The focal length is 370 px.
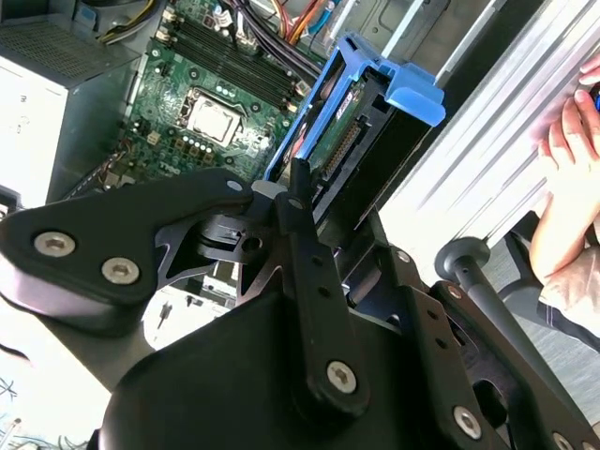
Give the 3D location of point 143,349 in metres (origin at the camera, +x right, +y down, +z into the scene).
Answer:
(-0.029, 0.023, 0.068)

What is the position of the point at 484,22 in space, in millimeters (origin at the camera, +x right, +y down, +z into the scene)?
(121, -131, 239)

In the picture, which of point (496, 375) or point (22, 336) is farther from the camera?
point (496, 375)

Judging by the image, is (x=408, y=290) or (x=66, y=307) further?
(x=408, y=290)

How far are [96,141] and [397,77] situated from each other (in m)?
0.367

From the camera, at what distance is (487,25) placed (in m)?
0.238

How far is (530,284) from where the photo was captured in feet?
2.305

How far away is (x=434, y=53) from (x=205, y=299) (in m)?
0.324

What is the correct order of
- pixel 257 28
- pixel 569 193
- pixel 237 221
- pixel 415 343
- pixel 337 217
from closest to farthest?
pixel 415 343 < pixel 237 221 < pixel 337 217 < pixel 257 28 < pixel 569 193

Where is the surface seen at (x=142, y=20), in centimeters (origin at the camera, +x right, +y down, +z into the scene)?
(-15.6, -20.1, 36.4)

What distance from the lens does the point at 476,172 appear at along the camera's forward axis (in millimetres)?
480

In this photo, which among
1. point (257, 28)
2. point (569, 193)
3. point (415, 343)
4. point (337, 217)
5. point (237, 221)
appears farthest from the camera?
point (569, 193)

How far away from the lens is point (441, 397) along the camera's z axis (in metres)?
0.071

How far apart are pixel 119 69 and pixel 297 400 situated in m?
0.386

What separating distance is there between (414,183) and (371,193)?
380 millimetres

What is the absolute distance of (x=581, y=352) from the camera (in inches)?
79.83

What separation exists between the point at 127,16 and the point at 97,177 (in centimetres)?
18.2

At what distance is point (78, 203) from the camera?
77 millimetres

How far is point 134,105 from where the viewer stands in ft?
1.387

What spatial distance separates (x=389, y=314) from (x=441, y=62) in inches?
11.52

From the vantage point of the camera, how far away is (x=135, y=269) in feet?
0.228

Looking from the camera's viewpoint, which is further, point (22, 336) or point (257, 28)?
point (257, 28)

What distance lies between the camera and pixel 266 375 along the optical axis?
67 mm
